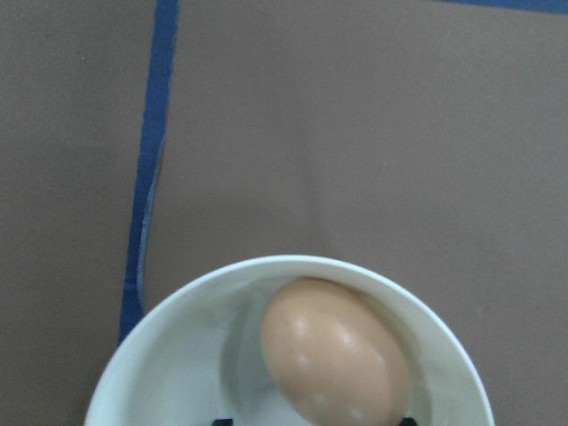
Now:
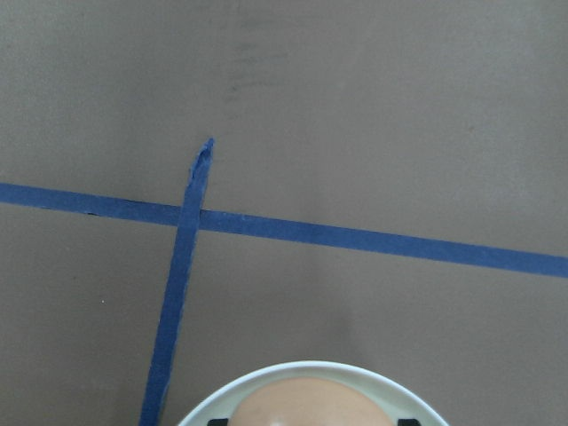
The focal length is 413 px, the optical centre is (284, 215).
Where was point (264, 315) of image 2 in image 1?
[263, 65]
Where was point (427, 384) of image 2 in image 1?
[441, 128]
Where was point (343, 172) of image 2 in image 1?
out of view
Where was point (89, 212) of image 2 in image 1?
out of view
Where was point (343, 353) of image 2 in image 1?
[351, 101]
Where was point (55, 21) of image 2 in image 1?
out of view
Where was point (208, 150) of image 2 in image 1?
out of view
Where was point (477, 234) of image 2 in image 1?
out of view
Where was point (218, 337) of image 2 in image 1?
[215, 90]
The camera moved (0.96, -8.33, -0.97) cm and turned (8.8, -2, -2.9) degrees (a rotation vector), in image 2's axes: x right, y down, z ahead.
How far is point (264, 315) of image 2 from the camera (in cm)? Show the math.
Same point in image 1: (263, 65)
Lens distortion: small
Without the rotation = (263, 65) rotated by (-8.8, 2, 2.9) degrees = (284, 133)
Disparity in y = 133 − 315 = -182 px
Pixels from centre = 133 − 215 = -82 px
Depth = (focal length × move down − pixels from centre × move ahead) ÷ disparity = (413 × (-8.33) − (-82) × (-0.97)) ÷ (-182) = (-3440.29 − 79.54) ÷ (-182) = -3519.83 ÷ (-182) = 19.3 cm
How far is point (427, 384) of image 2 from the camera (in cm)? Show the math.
Same point in image 1: (441, 128)
Lens distortion: small
Without the rotation = (441, 128) rotated by (-8.8, 2, 2.9) degrees = (457, 200)
Disparity in y = 200 − 384 = -184 px
Pixels from centre = 200 − 215 = -15 px
Depth = (focal length × move down − pixels from centre × move ahead) ÷ disparity = (413 × (-8.33) − (-15) × (-0.97)) ÷ (-184) = (-3440.29 − 14.55) ÷ (-184) = -3454.84 ÷ (-184) = 18.8 cm
